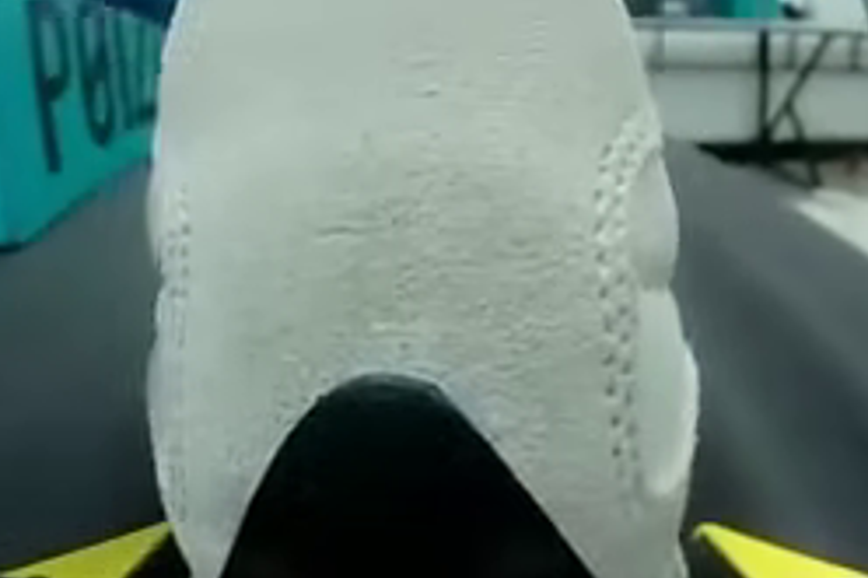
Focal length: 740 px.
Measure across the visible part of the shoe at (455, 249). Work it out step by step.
Actual span ≈ 6.1 cm
Edge pixels: (156, 253), (674, 247)
Span in pixels = sqrt((674 - 156)^2 + (253 - 247)^2) = 518 px
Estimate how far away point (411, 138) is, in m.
0.076
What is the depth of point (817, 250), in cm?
28.7
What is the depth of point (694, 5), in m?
2.644
